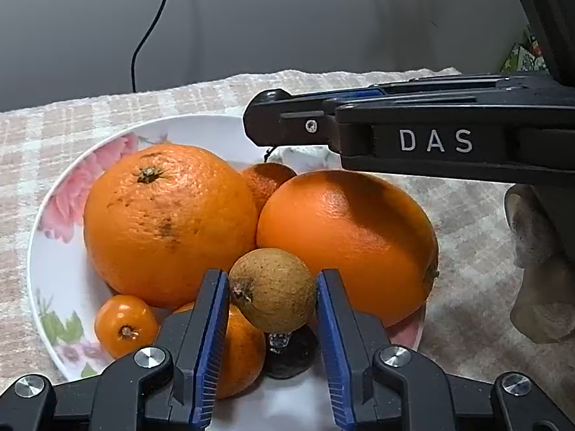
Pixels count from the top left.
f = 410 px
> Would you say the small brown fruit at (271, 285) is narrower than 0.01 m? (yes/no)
No
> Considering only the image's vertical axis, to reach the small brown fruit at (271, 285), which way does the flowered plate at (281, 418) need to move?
Up
